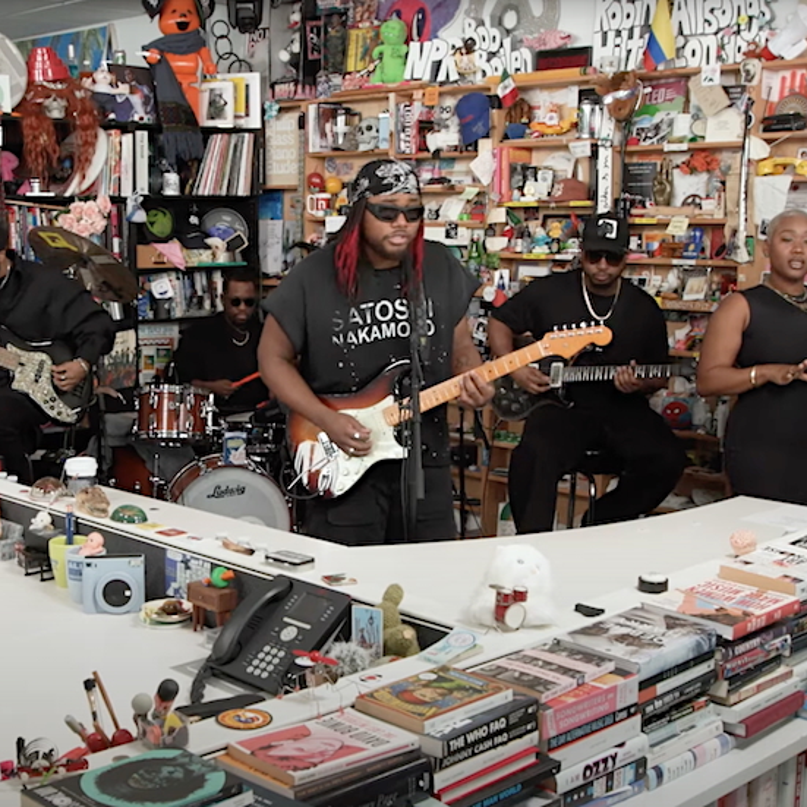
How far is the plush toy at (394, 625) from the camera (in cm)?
227.0
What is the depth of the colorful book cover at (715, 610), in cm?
217.4
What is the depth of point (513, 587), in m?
2.201
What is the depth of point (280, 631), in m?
2.330
